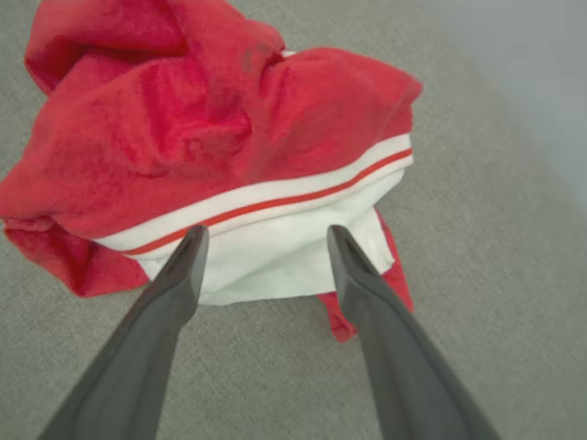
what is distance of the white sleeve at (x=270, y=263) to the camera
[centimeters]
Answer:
about 14.0 centimeters
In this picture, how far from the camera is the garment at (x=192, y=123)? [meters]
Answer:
about 0.111 meters
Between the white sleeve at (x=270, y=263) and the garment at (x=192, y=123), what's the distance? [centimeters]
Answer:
about 7.0 centimeters
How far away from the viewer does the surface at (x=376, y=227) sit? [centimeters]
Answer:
about 15.9 centimeters
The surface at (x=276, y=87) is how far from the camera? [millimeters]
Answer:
about 108 millimeters
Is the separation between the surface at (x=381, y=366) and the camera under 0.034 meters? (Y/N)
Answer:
N
